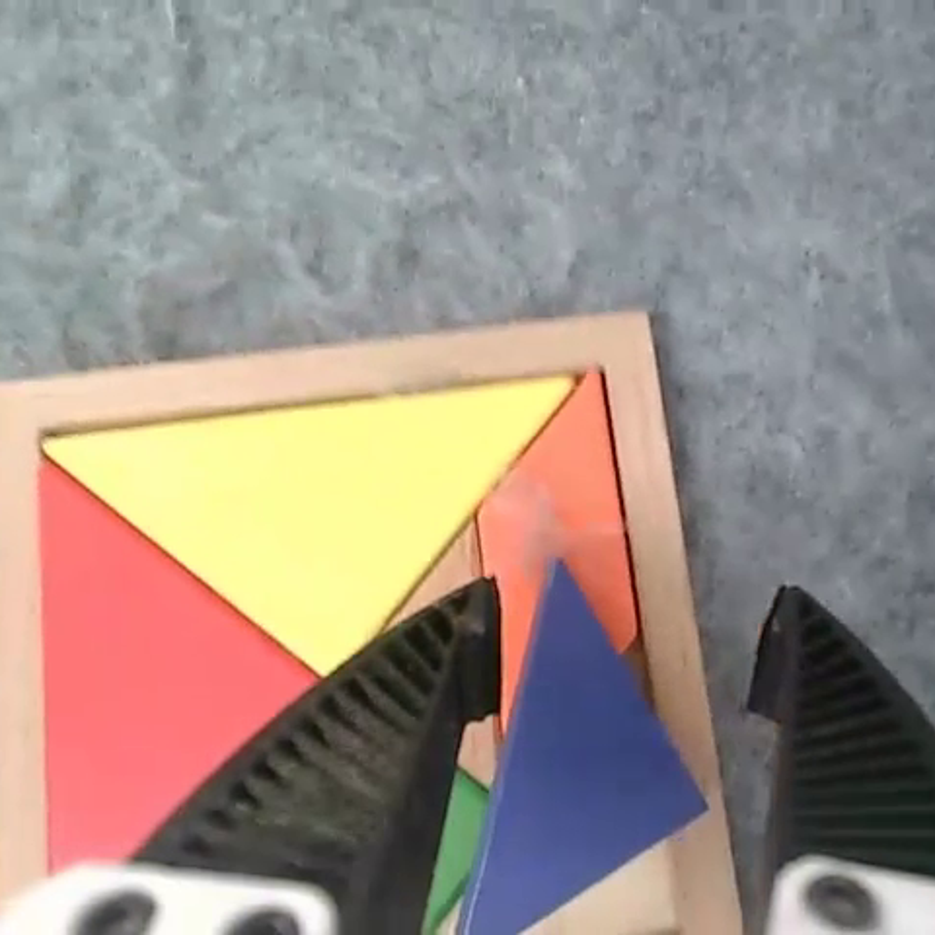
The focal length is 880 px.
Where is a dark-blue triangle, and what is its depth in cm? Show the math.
Position in the image: (591, 780)
Opposite edges: (506, 747), (702, 797)
Apparent size = √((702 - 506)² + (797 - 747)²) = 202 px
Physical size ≈ 3.3 cm
Distance from the camera = focal length × physical size / apparent size = 880 × 3.3 / 202 = 14.4 cm
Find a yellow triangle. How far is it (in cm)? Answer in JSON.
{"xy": [310, 511], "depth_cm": 16.1}
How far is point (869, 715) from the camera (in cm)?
9.9
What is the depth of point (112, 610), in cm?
15.8
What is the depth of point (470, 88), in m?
0.186
